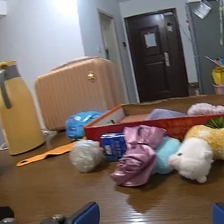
<question>i need the depth for the pink satin scrunchie @ (137,160)
Use millimetres.</question>
<answer>329</answer>
<question>Looking at this photo, what's the depth of the blue tissue pack @ (114,145)? Use millimetres.</question>
<answer>442</answer>
<question>what's the gap in depth from pixel (189,207) to pixel (171,68)
Use millimetres.</question>
<answer>4688</answer>
<question>How far does the light blue plush @ (166,154) lie from the point of view of this shot? Use millimetres.</question>
<answer>352</answer>
<question>Determine the additional camera distance of pixel (166,72) over pixel (118,151). Use millimetres.</question>
<answer>4544</answer>
<question>Estimate depth: the orange box @ (171,124). Use millimetres.</question>
<answer>407</answer>
